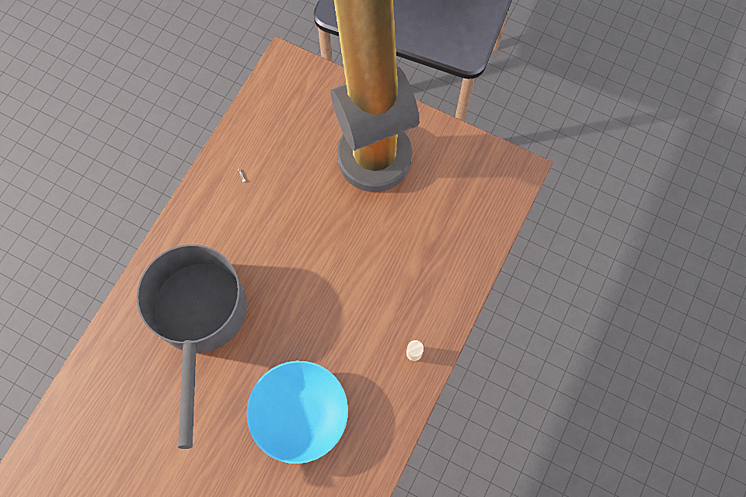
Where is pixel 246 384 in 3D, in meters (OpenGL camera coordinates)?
(-0.216, -0.232, -1.332)

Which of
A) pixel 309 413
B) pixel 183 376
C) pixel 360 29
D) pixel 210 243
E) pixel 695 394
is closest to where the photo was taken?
pixel 360 29

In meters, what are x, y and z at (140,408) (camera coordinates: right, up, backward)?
(-0.395, -0.271, -1.319)

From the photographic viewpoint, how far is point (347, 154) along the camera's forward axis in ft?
4.69

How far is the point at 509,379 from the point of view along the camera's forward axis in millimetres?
2060

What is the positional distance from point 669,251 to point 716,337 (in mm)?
262

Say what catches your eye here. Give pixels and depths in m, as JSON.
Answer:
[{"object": "cylinder", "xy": [414, 350], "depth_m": 1.306}, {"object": "bowl", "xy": [297, 411], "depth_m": 1.313}]

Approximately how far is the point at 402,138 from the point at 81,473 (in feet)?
2.63

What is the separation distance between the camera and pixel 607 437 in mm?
2012

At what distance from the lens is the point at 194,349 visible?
1259 mm

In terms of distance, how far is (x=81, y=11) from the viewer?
242.5 centimetres

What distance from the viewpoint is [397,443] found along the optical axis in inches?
51.18

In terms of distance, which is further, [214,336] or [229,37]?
[229,37]

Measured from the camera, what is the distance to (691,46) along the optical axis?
2.38 meters

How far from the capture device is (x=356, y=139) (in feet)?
4.07

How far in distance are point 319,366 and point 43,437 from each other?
0.48 m

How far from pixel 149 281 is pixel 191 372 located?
0.19 meters

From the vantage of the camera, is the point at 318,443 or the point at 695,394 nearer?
the point at 318,443
